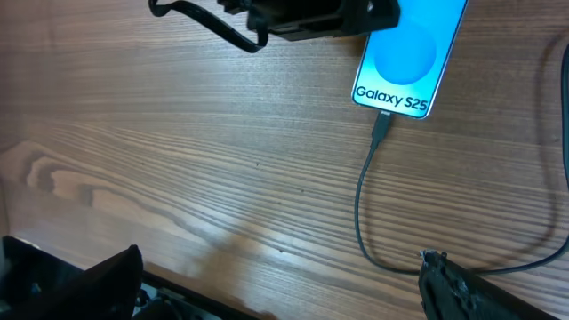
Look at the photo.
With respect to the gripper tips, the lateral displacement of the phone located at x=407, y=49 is 11.1cm right.
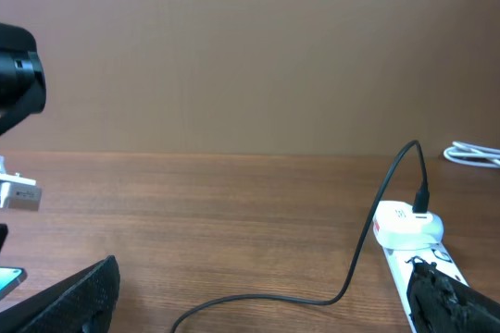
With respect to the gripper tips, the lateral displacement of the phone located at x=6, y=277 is 25.2cm left.
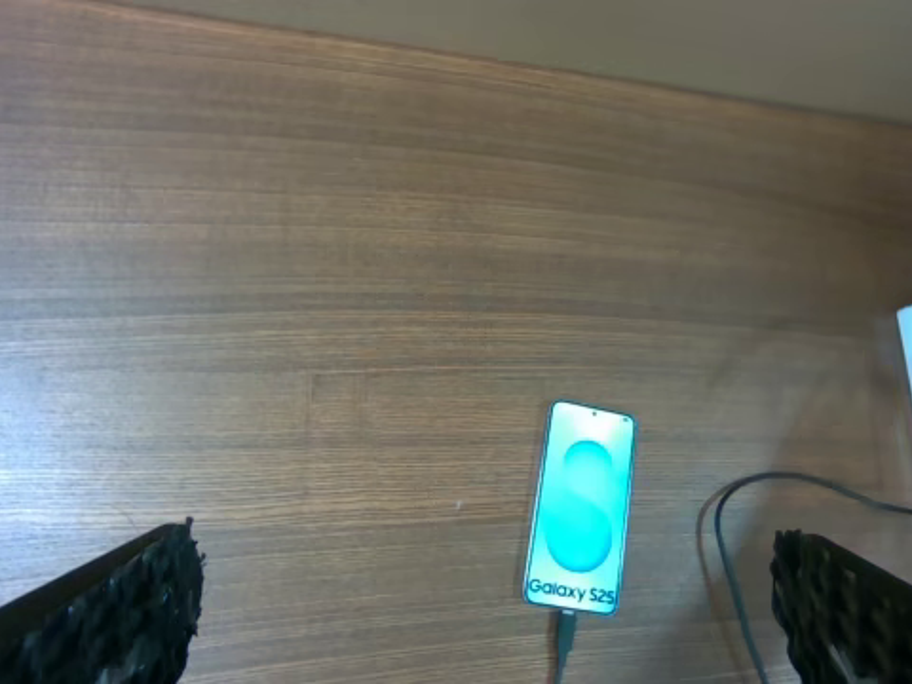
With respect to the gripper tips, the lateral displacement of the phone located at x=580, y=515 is 5.9cm right.
